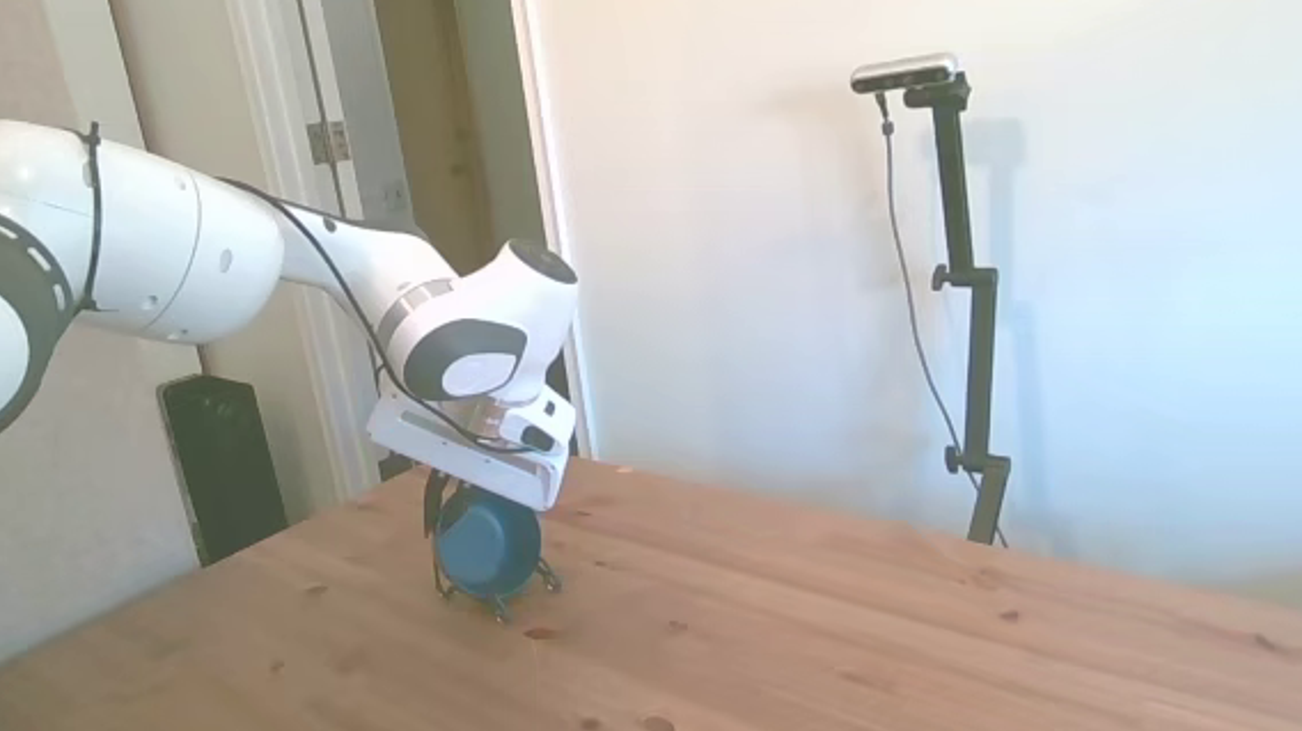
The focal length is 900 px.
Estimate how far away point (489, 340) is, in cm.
73.0
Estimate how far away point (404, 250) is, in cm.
76.8
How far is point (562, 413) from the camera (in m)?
0.872
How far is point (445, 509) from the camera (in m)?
0.920
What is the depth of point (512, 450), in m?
0.853
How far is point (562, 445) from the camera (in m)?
0.841
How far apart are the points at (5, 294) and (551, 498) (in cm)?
55.5
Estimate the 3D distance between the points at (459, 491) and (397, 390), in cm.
12.7
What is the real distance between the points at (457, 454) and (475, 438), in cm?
4.0
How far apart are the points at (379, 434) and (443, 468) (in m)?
0.071
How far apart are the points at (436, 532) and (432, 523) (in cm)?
1.2
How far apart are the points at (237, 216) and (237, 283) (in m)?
0.040
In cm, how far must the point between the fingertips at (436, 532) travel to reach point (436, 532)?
1.6
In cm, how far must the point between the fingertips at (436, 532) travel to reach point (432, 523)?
2.4
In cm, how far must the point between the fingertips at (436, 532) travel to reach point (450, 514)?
4.3
